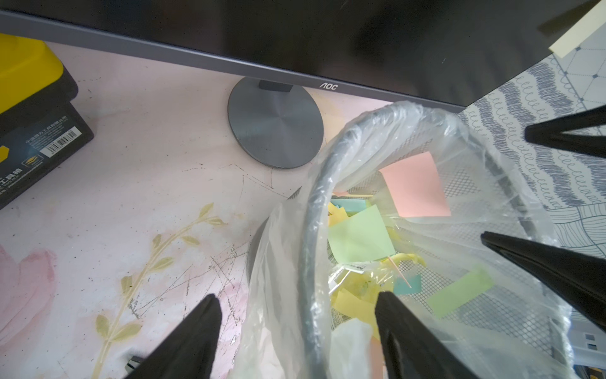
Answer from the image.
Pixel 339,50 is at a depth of 0.212m.
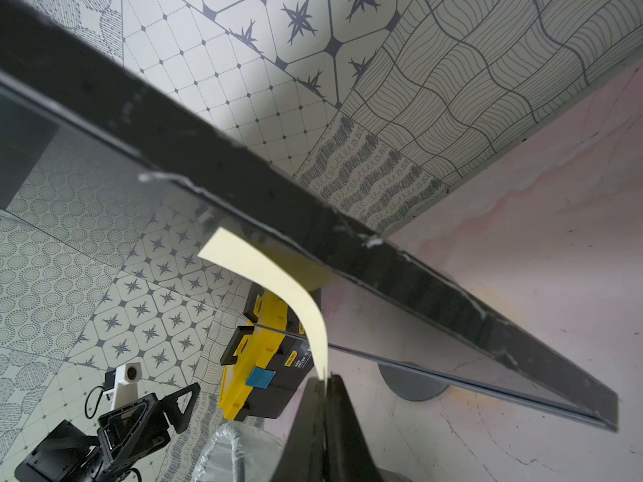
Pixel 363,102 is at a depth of 0.447m.
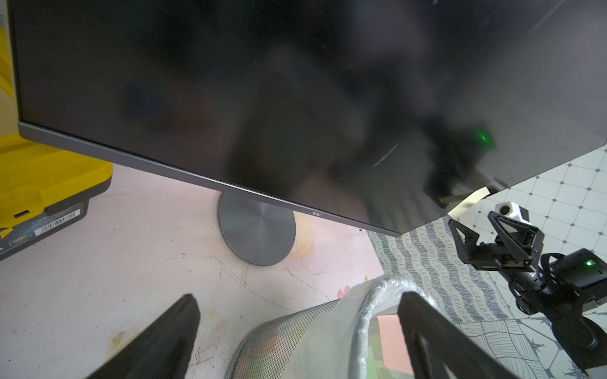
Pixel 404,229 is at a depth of 0.492m.
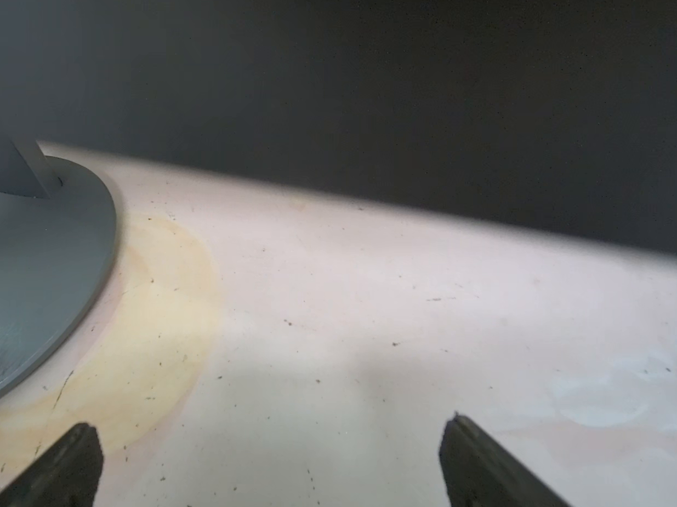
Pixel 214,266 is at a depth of 0.219m.
